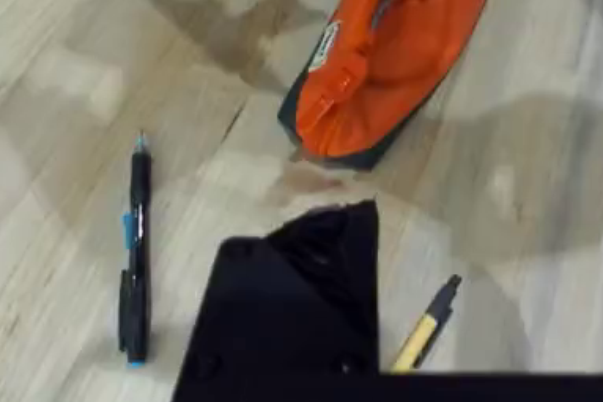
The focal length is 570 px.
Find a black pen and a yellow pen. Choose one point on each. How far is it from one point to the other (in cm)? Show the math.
Black pen: pixel (134, 295), depth ≈ 33.6 cm
Yellow pen: pixel (432, 323), depth ≈ 36.2 cm
Gap in the image plane ≈ 17.8 cm
Depth gap = 36.2 − 33.6 = 2.6 cm
Total distance = √(gap in the image plane² + depth gap²) = √(17.8² + 2.6²) = 18.0 cm
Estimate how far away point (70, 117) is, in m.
0.374
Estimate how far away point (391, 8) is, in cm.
34.5
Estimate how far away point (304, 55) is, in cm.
42.3
